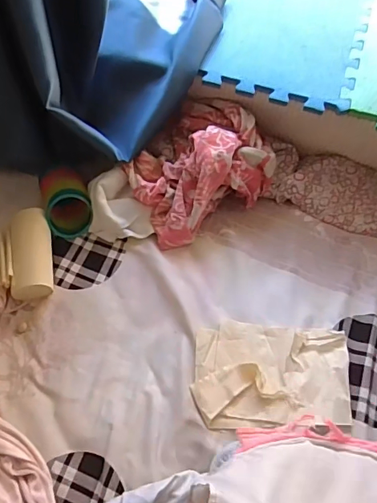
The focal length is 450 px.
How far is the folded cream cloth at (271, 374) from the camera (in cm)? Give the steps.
Opposite edges: (190, 386), (349, 385)
Actual size ≈ 26.2 cm
Apparent size = √((349 - 190)² + (386 - 385)²) = 159 px
Depth = focal length × actual size / apparent size = 450 × 26.2 / 159 = 74.2 cm
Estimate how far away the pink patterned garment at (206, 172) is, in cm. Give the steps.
Opposite edges: (133, 197), (255, 123)
Actual size ≈ 27.6 cm
Apparent size = √((255 - 133)² + (197 - 123)²) = 143 px
Depth = focal length × actual size / apparent size = 450 × 27.6 / 143 = 86.9 cm
